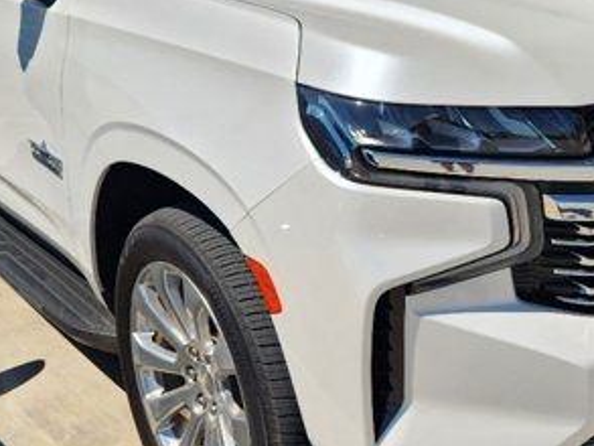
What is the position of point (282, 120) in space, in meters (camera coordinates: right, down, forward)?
(-0.03, -0.20, 1.83)

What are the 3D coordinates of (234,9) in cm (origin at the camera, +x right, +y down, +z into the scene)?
(-13, -46, 204)

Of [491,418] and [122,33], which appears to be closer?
[491,418]

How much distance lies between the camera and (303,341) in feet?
6.14

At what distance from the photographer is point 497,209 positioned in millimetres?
1663

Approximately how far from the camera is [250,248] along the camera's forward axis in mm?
1943

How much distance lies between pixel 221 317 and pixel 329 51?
2.06 feet

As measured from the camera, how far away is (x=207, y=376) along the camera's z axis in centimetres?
231

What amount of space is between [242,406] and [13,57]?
1.40m

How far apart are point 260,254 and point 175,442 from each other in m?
0.82

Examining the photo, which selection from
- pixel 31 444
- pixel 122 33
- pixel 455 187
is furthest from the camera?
pixel 31 444

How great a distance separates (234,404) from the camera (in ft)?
7.28

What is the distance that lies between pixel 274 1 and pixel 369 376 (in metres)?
0.82

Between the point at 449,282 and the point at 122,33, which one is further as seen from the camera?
the point at 122,33

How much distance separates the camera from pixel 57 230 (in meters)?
2.99

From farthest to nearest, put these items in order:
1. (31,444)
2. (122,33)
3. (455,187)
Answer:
(31,444), (122,33), (455,187)

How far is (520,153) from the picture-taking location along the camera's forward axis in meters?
1.67

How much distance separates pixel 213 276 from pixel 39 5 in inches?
45.0

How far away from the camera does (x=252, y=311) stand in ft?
6.55

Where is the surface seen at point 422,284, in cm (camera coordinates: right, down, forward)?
(23, 11, 172)

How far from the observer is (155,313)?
244cm

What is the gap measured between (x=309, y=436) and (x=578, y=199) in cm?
72
